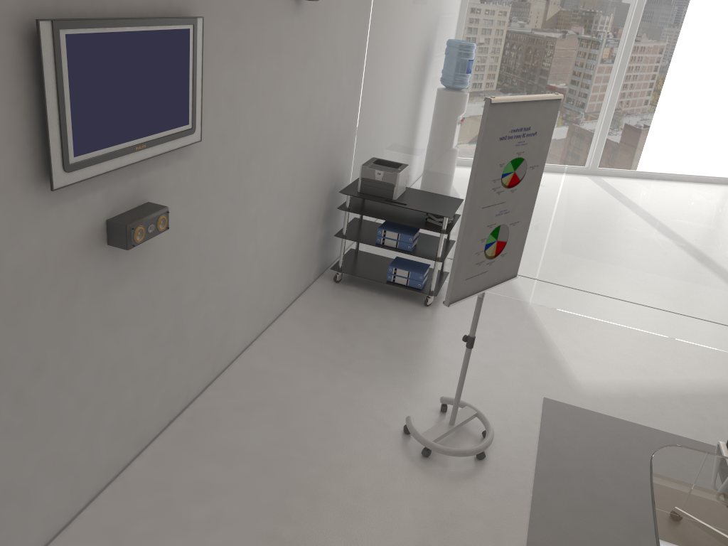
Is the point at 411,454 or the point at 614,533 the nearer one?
the point at 614,533

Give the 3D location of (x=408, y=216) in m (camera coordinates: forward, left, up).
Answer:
(5.43, -0.38, 0.49)

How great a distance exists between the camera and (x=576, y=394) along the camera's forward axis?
14.9 feet

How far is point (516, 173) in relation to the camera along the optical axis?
3236 millimetres

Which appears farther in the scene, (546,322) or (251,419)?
(546,322)

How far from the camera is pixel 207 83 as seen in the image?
10.6 ft

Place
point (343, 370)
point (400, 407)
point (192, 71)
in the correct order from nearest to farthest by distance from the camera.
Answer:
point (192, 71) < point (400, 407) < point (343, 370)

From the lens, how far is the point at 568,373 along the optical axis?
4.79m

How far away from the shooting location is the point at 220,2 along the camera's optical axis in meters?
3.15

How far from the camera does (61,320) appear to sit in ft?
8.55

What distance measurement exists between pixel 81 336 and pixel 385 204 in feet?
11.0

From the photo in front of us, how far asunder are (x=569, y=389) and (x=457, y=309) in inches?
49.8

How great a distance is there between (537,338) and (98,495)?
3.50 metres

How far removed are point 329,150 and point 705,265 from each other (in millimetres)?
3260

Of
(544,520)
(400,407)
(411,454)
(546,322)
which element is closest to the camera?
(544,520)

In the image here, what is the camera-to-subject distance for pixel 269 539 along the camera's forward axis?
3.05 meters

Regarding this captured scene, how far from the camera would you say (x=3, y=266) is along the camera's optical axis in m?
2.25

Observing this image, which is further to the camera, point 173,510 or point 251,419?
point 251,419

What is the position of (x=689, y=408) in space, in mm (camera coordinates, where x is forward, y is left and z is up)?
(4563, -2359, -980)

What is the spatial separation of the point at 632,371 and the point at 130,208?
3.93 m

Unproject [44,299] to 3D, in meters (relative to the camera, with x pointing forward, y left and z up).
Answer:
(2.48, 1.26, -0.10)

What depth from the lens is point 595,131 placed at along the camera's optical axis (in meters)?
5.12

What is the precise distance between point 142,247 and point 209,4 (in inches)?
48.2
